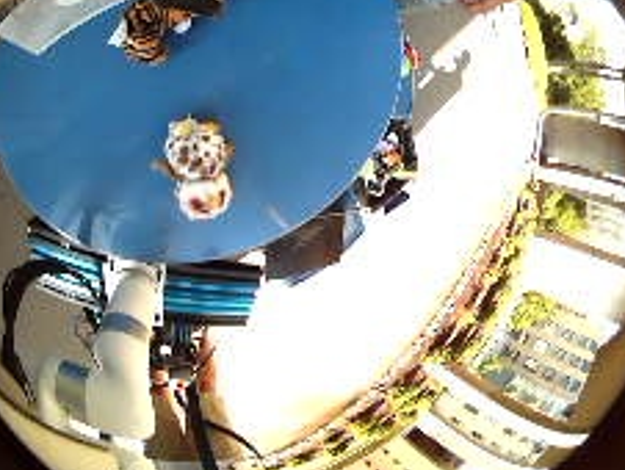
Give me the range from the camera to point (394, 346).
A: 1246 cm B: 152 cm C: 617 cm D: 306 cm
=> D
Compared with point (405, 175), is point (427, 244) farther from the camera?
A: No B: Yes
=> B
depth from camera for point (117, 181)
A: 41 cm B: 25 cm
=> B
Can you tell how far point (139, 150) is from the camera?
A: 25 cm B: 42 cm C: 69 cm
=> A
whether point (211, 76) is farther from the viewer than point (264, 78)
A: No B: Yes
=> A
